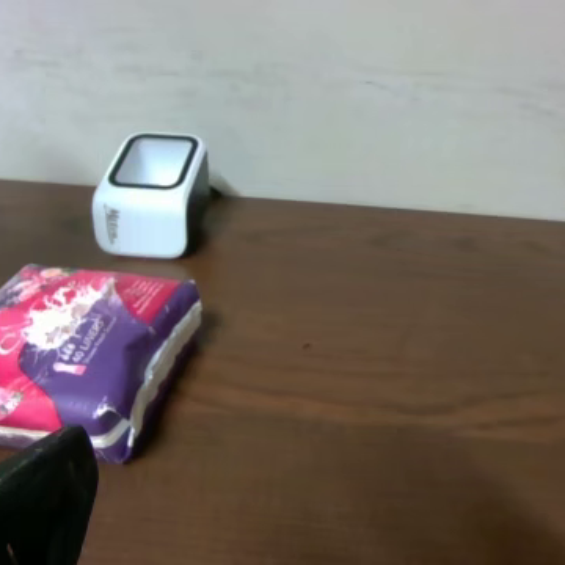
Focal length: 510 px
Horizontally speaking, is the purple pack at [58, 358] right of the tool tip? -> No.
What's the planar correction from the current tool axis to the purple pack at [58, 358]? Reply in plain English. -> Go 15.6 centimetres to the left and 8.3 centimetres down.
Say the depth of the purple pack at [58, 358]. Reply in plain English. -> 27.7 centimetres from the camera.
